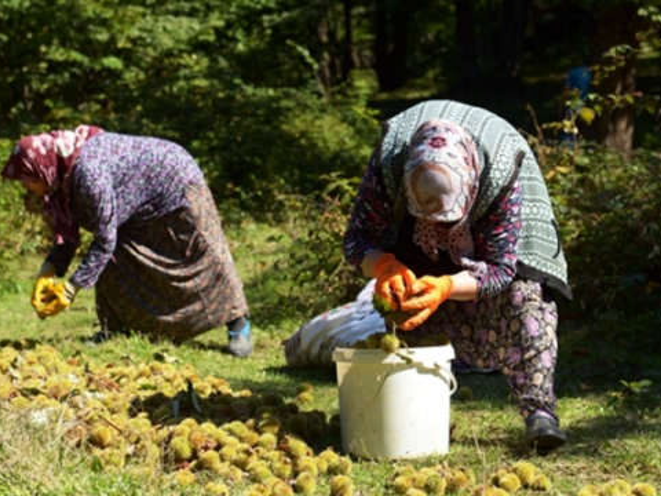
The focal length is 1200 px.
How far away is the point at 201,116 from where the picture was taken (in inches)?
514

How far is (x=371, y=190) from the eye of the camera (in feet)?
13.3

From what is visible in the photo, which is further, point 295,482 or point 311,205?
point 311,205

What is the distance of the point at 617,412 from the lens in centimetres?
473

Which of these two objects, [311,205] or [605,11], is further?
[605,11]

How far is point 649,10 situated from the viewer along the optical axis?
26.5 ft

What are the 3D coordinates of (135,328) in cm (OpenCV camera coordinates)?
(-104, 43, 638)

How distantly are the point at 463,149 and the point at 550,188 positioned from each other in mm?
3350

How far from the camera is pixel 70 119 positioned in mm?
13969

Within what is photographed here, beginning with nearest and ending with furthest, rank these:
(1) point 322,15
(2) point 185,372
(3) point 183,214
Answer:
1. (2) point 185,372
2. (3) point 183,214
3. (1) point 322,15

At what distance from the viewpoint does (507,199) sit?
393 cm

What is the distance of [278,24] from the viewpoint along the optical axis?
17.5 m

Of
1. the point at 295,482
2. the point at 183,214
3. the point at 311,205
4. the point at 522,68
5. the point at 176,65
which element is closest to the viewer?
the point at 295,482

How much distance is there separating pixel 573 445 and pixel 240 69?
43.1 ft

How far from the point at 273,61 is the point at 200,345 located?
10944 millimetres

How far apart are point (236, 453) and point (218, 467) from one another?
11 cm

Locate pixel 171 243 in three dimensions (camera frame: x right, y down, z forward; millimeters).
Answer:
(-837, -25, 6281)

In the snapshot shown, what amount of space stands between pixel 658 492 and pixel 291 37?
15108mm

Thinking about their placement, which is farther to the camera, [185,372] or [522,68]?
[522,68]

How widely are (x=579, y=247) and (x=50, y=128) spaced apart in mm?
8109

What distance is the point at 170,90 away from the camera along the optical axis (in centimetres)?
1359

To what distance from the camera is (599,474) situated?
150 inches

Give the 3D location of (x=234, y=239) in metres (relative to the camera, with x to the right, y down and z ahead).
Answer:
(-0.88, -0.08, 10.94)
